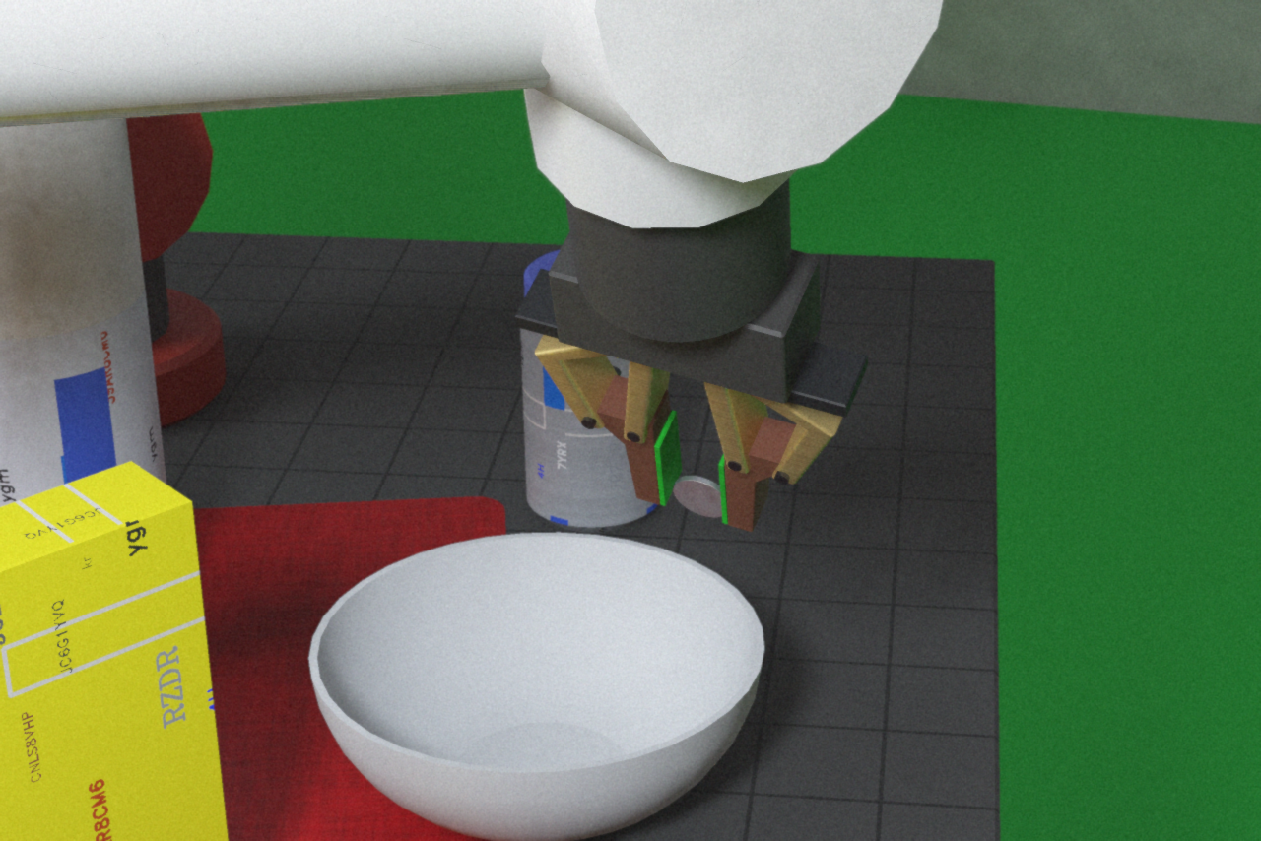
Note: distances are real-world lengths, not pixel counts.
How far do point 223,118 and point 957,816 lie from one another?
3627 millimetres

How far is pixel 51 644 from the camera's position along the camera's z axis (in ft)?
2.50

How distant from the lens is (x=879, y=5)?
1.875ft

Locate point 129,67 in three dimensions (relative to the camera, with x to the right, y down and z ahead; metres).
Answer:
(-0.106, -0.075, 0.527)

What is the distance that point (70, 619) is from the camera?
0.76 meters

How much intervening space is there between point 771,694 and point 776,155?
46.3 cm

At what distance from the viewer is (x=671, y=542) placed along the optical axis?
1.11 meters

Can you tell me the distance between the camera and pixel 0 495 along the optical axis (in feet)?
3.21

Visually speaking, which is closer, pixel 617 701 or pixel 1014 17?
pixel 617 701

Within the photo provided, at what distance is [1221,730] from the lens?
8.585 feet

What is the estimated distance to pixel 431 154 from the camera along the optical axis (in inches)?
165.74

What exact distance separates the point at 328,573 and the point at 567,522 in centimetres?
11.0

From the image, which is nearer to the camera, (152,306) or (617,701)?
(617,701)

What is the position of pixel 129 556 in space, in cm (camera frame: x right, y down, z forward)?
(-15.5, 4.2, 77.0)

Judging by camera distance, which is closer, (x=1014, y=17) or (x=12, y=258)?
(x=12, y=258)

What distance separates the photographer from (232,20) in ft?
1.73

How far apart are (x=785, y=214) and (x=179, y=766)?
0.29 m
